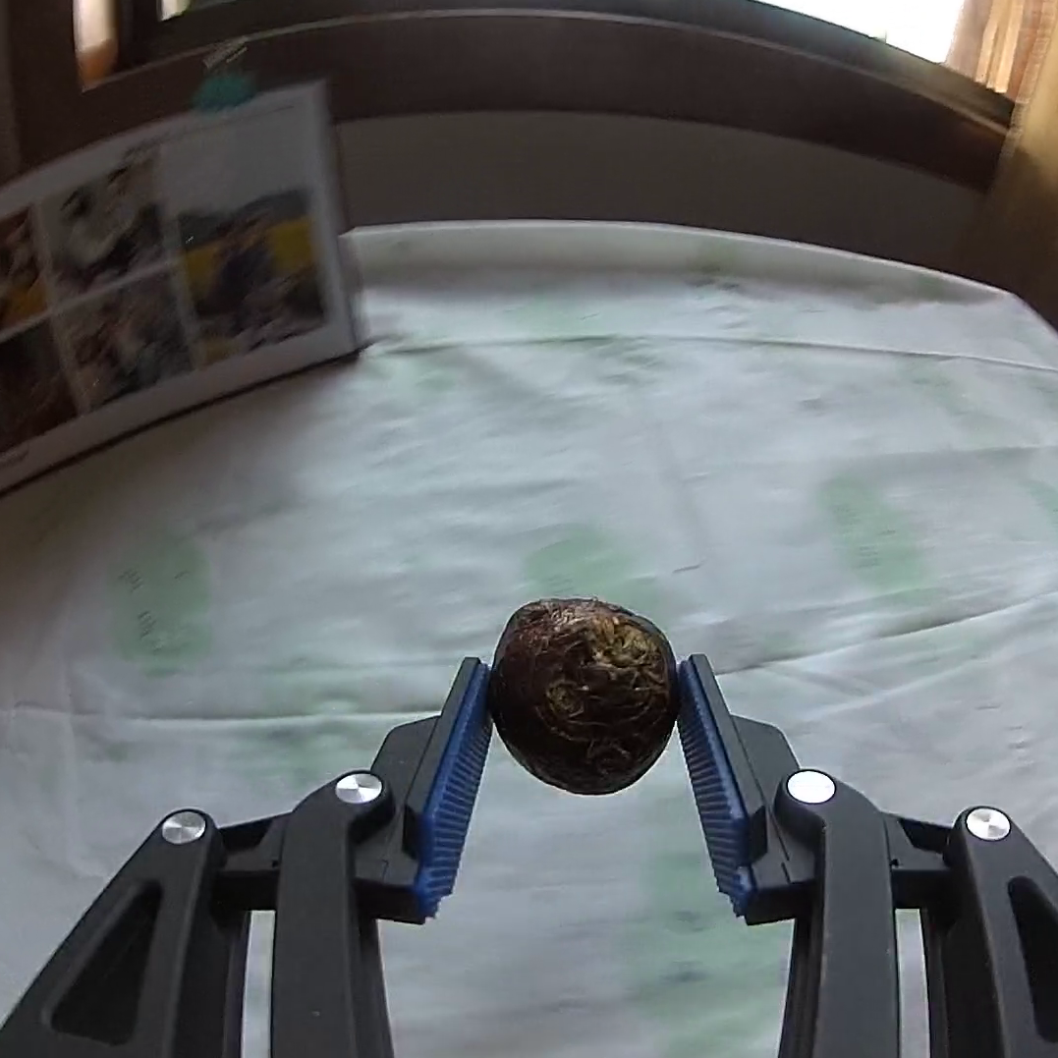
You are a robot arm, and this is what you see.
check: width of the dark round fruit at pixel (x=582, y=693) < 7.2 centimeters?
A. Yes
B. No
A
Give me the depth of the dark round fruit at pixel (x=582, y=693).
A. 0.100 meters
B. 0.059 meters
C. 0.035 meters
A
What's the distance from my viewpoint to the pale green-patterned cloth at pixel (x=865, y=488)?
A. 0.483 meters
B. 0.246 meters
B
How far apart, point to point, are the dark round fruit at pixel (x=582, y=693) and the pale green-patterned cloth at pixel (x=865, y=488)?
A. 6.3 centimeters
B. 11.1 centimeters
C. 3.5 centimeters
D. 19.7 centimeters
D
